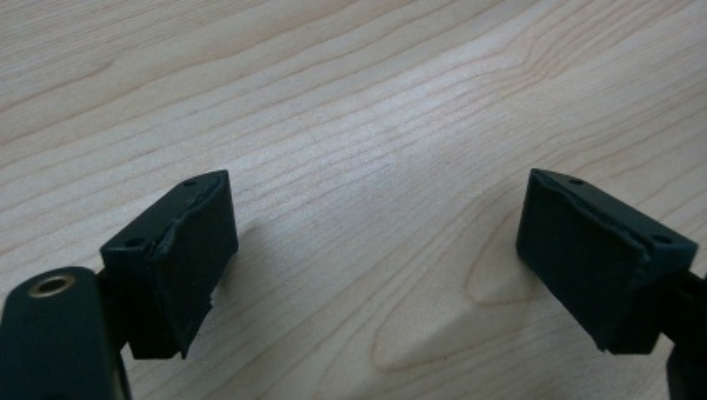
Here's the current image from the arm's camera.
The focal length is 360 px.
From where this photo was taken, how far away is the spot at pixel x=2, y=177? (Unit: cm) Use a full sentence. The distance between the lens and the spot at pixel x=2, y=177 is 11.1 cm.
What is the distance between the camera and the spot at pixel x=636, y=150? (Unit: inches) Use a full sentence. Along the camera's viewing axis, the spot at pixel x=636, y=150 is 4.7 in out.
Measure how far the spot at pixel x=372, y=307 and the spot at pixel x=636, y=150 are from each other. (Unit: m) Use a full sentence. Going straight from the spot at pixel x=372, y=307 to the spot at pixel x=636, y=150 covers 0.101 m.
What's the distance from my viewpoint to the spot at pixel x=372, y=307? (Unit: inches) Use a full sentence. Along the camera's viewing axis, the spot at pixel x=372, y=307 is 3.8 in out.
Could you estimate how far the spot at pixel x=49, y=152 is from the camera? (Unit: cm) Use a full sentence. In this image, the depth of the spot at pixel x=49, y=152 is roughly 11.5 cm.
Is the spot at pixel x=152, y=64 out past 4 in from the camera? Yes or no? yes
